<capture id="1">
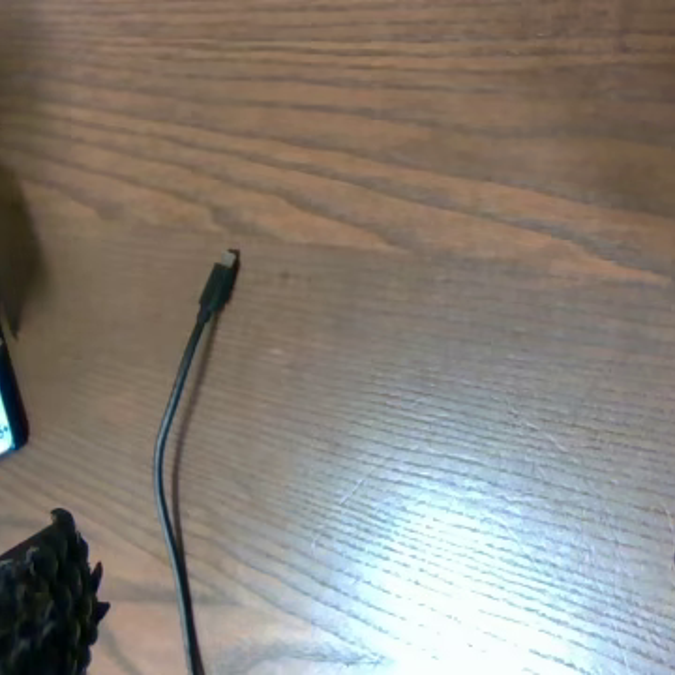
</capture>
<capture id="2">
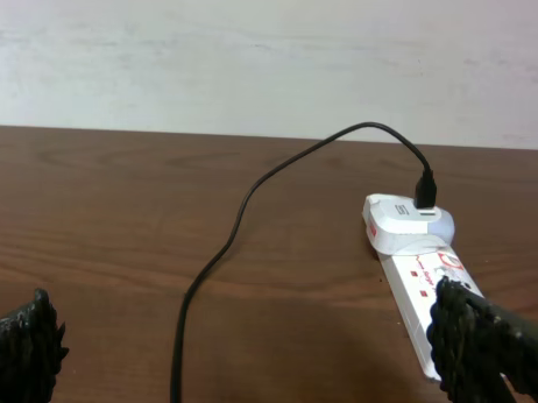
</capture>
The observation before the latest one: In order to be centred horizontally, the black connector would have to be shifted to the right.
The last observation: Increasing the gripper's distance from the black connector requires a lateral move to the left.
